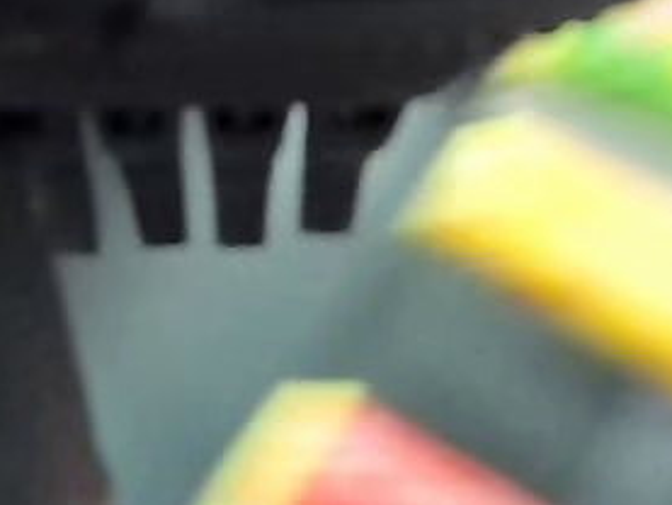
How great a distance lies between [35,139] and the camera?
0.242ft

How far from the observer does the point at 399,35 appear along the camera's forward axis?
6.2 cm

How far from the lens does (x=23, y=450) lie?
8.2cm

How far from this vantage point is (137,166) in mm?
84

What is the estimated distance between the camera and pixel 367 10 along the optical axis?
0.193 ft

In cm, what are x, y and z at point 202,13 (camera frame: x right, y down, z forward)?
(-1.1, -1.9, 5.6)

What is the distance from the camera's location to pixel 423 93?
0.227 ft

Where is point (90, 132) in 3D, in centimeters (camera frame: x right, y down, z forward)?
(-2.7, -1.3, 7.6)

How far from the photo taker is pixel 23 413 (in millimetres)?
80

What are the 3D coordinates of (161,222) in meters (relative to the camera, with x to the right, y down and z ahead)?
(-0.024, -0.004, 0.097)

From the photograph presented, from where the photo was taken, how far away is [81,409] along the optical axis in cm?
9.5

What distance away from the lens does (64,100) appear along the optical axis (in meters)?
0.063
